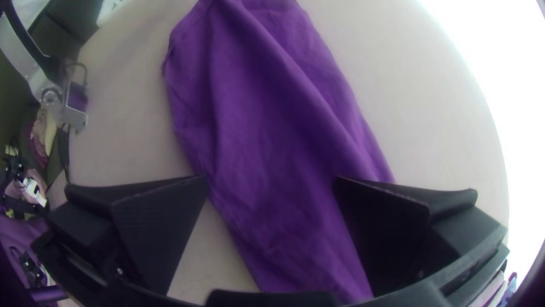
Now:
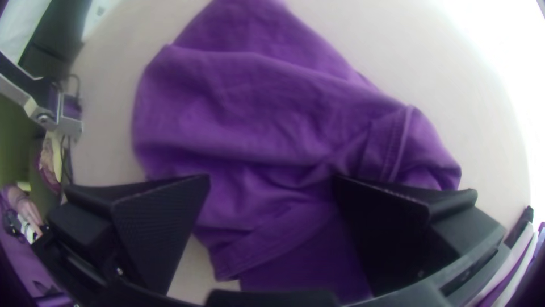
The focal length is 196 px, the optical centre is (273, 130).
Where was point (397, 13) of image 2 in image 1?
[423, 77]
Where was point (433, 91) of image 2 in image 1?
[438, 158]
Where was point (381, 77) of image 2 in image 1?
[398, 142]
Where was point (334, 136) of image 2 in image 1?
hidden
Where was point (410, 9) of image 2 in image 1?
[435, 73]
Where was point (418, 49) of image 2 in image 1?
[434, 116]
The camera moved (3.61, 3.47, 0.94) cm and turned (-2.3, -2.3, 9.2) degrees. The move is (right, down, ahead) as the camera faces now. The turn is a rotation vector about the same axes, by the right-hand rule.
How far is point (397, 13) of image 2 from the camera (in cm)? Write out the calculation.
Same point in image 1: (423, 77)
Lens distortion: too large to triangulate
Estimated depth ~ 16.5 cm
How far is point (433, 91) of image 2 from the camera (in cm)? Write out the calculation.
Same point in image 1: (438, 158)
Lens distortion: too large to triangulate
Estimated depth ~ 14.7 cm
